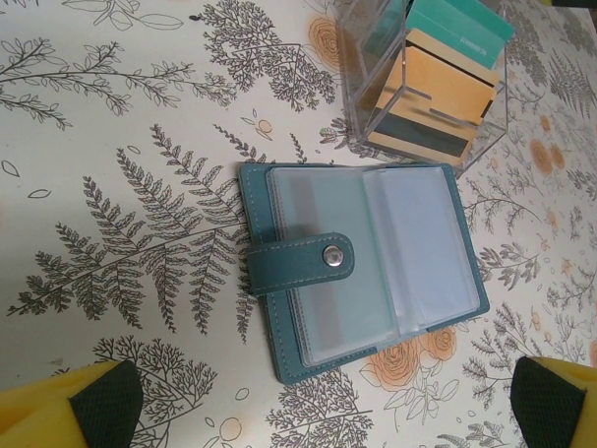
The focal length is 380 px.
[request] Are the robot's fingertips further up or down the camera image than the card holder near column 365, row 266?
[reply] down
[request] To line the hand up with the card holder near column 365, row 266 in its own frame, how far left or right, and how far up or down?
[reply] 0.023m right, 0.030m down
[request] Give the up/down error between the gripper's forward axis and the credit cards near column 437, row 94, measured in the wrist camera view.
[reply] 0.049m up
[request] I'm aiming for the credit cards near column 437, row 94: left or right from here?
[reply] right
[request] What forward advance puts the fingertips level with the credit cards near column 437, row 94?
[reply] ~0.180m
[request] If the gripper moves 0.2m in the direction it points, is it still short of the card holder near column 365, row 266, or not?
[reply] nope
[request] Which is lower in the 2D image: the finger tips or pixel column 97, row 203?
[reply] the finger tips
